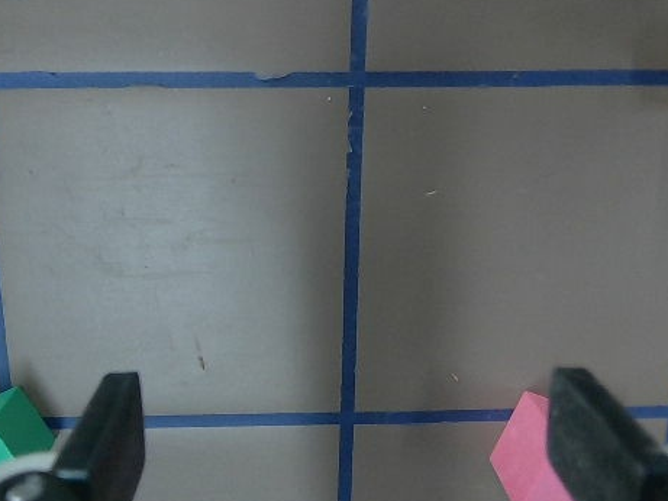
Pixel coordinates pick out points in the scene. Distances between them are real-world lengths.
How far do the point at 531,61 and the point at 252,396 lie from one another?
287mm

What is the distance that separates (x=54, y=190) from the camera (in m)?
0.421

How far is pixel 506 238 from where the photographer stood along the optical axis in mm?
457

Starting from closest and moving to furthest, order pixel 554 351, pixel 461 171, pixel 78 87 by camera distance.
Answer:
1. pixel 78 87
2. pixel 461 171
3. pixel 554 351

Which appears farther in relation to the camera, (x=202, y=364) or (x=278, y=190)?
(x=202, y=364)

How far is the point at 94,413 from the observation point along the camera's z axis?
124 mm

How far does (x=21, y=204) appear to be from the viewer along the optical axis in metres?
0.421

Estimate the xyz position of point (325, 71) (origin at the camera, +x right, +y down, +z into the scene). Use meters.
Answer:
(-0.005, -0.111, 0.415)

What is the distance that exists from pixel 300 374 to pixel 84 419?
1.162ft

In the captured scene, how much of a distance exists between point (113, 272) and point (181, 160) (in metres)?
0.088

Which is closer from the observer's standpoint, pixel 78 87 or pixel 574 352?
pixel 78 87

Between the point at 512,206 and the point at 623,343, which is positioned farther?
the point at 623,343

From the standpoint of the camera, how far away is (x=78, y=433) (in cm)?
11.7

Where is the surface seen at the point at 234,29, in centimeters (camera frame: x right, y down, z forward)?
(-6.1, -13.4, 40.3)

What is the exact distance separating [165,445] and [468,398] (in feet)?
0.706

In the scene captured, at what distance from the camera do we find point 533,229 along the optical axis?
457 millimetres

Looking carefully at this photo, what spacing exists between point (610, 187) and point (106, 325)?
13.60 inches

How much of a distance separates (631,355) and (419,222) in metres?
0.182

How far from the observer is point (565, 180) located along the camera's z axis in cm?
44.9

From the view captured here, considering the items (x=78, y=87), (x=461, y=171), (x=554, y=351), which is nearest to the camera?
(x=78, y=87)

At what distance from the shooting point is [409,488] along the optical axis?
504mm

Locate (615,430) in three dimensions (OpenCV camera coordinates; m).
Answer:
(0.048, 0.031, 0.121)

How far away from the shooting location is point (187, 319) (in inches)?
17.82
